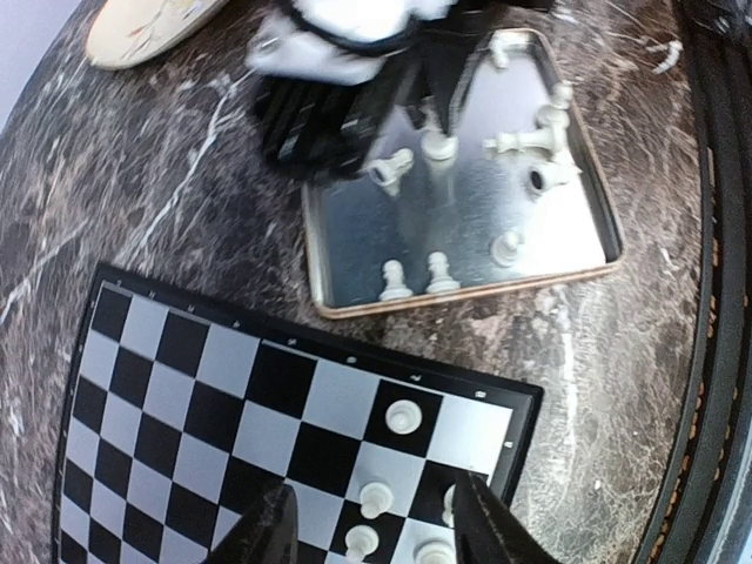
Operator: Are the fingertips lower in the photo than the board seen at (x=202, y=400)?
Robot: Yes
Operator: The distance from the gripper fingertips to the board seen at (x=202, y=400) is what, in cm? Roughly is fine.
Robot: Around 14 centimeters
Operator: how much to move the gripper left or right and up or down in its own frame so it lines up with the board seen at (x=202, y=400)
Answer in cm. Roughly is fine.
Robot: Left 9 centimeters; down 5 centimeters
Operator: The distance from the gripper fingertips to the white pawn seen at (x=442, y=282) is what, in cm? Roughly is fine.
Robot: Around 12 centimeters
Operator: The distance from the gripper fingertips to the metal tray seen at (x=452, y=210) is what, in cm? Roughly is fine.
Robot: Around 16 centimeters
